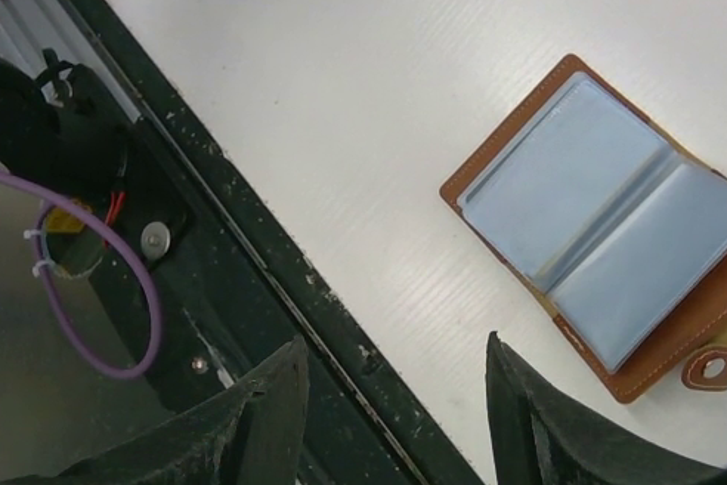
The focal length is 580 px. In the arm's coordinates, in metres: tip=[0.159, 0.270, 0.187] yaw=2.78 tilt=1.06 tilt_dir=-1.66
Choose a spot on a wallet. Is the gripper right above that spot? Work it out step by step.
Wallet: at (643, 250)
Spot straight below the gripper: (550, 354)
Offset right in the picture ≈ 0.051 m
Offset up in the picture ≈ 0.047 m
Picture right, in the arm's axes = (cos(yaw), sin(yaw)) = (cos(2.78), sin(2.78)) = (-0.935, 0.354)
Picture up, in the arm's axes = (-sin(yaw), cos(yaw)) = (-0.354, -0.935)
Move = offset right × picture right + offset up × picture up = 0.051 × (-0.935, 0.354) + 0.047 × (-0.354, -0.935) = (-0.064, -0.026) m
Target = tip + move = (0.159, 0.270) + (-0.064, -0.026) = (0.095, 0.244) m
Length of the move = √((-0.064)² + (-0.026)²) = 0.069 m
Lined up (within 0.02 m)? 0.069 ≥ 0.02, so no
